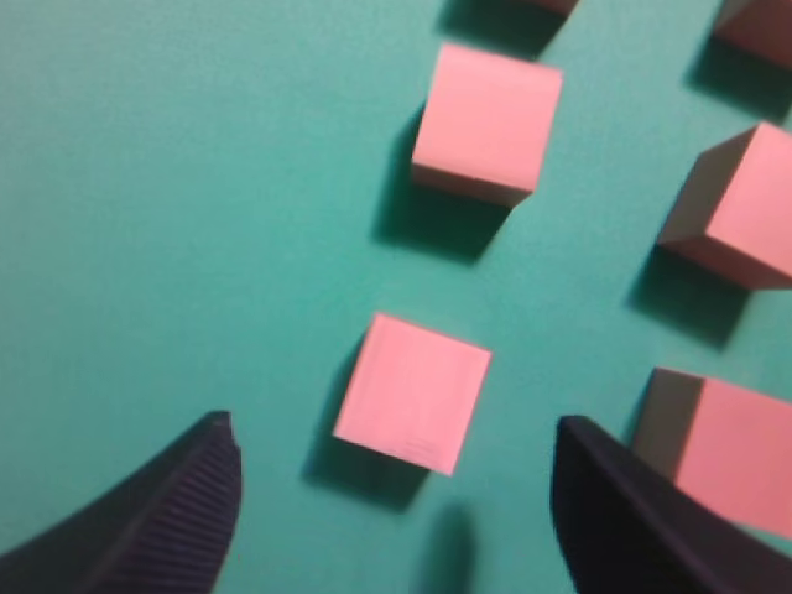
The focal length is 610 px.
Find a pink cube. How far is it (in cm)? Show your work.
Pixel: (416, 383)
Opposite edges: (391, 456), (434, 332)
Size in pixels = √((434 − 391)² + (456 − 332)²) = 131 px
True size ≈ 3.2 cm
Depth = focal length × true size ÷ size in pixels = 610 × 3.2 ÷ 131 = 14.9 cm
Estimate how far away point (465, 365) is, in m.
0.151
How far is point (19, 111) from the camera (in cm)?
17.3
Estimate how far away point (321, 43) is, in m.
0.176
